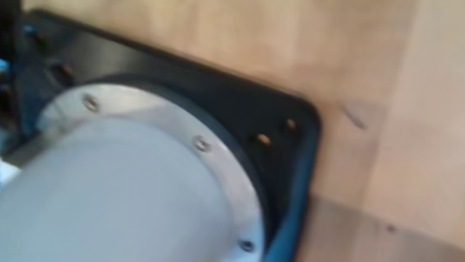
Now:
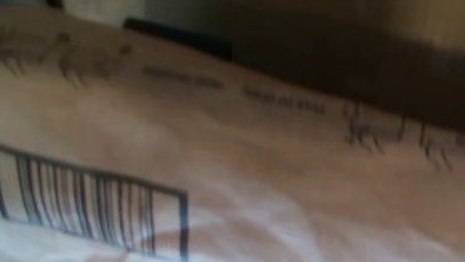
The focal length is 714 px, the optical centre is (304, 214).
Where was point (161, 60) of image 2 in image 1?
out of view
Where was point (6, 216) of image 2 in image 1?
out of view
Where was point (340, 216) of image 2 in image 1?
out of view
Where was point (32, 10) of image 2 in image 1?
out of view
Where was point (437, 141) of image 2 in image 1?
out of view
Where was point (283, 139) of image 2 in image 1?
out of view
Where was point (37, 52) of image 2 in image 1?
out of view
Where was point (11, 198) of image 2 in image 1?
out of view
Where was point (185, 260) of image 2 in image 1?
out of view
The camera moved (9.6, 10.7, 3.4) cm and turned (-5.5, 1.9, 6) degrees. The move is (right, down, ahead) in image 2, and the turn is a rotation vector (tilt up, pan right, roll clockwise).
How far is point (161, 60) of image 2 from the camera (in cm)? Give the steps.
In image 1: out of view, so can't triangulate
Depth by eye ≈ 23.7 cm
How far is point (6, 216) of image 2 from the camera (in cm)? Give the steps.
In image 1: out of view, so can't triangulate
Depth by eye ≈ 27.8 cm
